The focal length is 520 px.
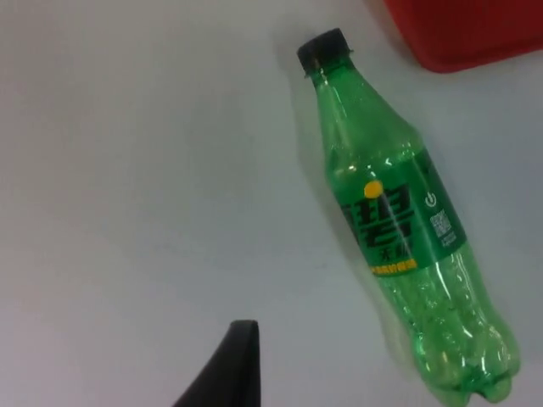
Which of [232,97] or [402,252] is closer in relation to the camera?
[402,252]

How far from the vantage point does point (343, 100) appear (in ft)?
1.016

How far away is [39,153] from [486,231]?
298 mm

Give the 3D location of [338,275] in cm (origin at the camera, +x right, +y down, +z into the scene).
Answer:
(4.2, 4.2, 34.8)

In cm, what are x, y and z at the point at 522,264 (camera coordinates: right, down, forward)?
(17.5, 3.6, 37.2)

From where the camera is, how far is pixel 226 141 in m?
0.333

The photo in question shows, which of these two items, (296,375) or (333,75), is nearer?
(333,75)

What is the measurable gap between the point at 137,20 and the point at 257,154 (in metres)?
0.110

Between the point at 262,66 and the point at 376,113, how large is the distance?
3.21 inches

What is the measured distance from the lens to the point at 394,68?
0.352 m

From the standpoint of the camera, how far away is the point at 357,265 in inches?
13.80

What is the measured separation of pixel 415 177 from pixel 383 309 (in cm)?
10.0

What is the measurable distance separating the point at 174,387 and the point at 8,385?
0.320 feet

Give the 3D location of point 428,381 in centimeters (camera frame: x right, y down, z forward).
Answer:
(2.6, 2.8, 8.8)

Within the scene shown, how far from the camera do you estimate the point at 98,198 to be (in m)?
0.320

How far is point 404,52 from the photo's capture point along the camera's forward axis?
1.159ft

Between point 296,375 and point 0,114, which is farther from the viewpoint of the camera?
point 296,375

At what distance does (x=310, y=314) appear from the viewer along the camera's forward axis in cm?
34.6

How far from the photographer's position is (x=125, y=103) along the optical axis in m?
0.322

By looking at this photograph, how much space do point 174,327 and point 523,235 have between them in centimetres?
25.0

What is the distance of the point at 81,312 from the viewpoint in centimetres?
32.0
